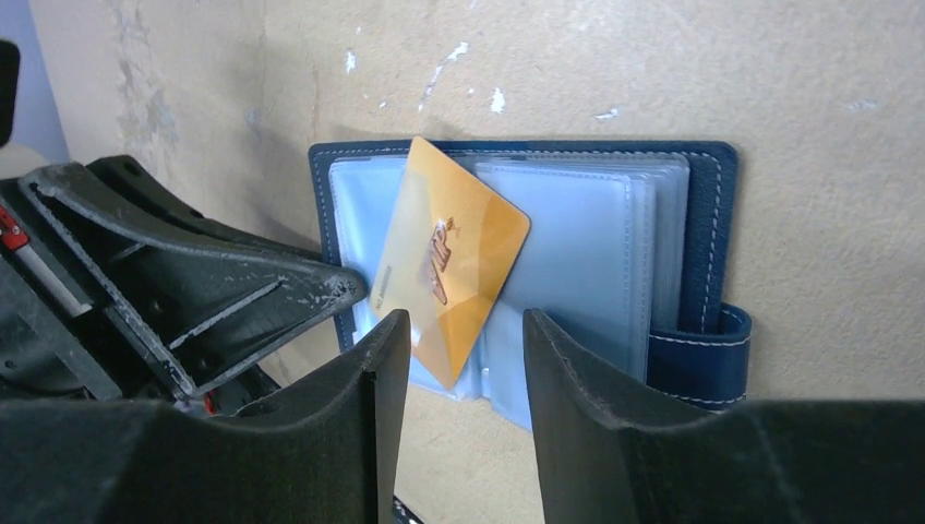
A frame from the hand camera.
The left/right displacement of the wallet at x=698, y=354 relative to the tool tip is 0.060 metres right.
